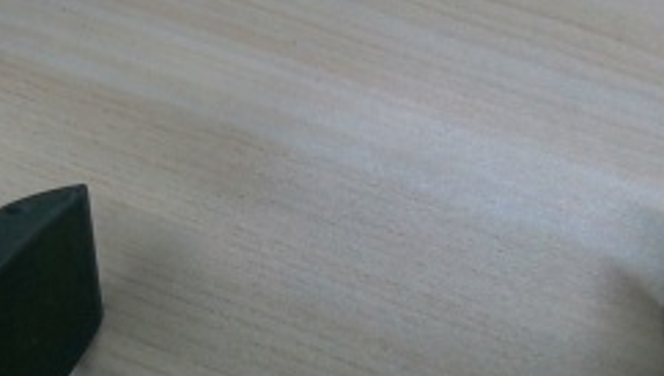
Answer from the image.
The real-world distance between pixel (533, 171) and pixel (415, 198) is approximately 0.017 m.
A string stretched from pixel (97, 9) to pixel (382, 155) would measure 0.052 m.
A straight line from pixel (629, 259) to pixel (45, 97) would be 0.084 m long.
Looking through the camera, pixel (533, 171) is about 0.083 m away.
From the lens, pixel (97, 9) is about 0.094 m away.
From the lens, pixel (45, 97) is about 0.087 m away.
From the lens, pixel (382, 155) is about 0.083 m away.
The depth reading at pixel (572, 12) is 0.095 m.
